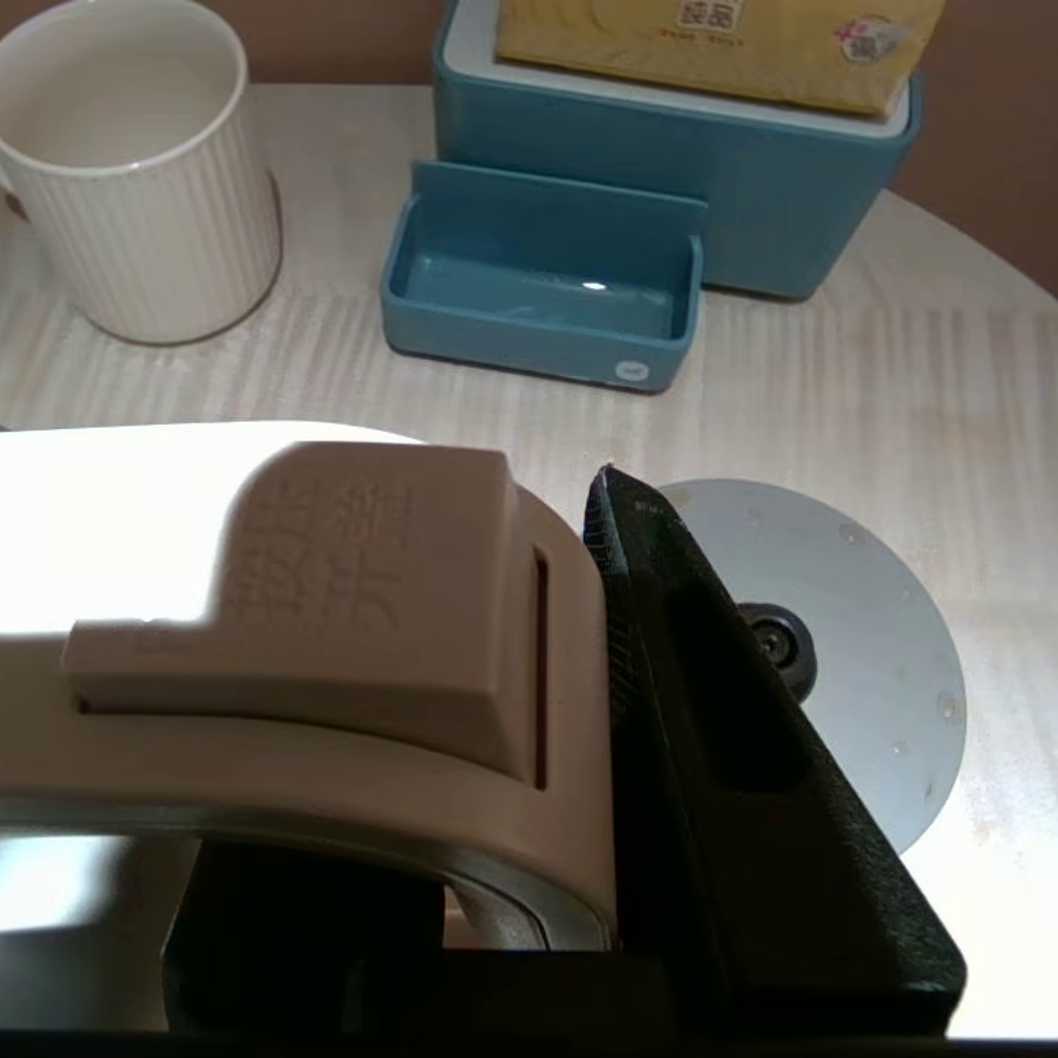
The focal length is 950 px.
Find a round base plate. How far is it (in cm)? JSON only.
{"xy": [851, 648], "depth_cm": 31.7}
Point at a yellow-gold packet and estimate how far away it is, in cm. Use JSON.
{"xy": [720, 46], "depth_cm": 30.5}
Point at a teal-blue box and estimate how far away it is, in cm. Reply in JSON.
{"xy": [661, 178], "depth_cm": 34.8}
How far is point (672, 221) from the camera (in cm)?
35.7
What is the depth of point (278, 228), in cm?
39.8
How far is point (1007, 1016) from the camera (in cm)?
27.5
